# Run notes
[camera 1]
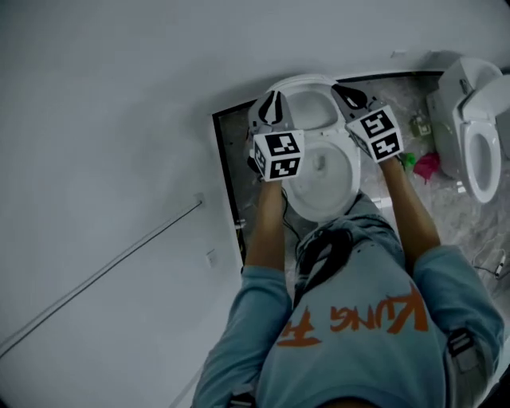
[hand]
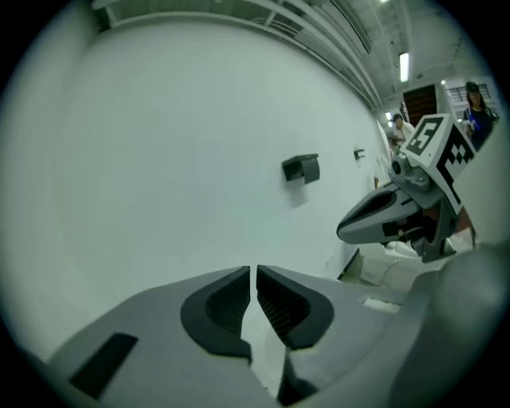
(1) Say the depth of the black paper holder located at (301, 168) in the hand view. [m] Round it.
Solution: 0.49
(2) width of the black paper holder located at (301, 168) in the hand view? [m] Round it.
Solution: 0.11
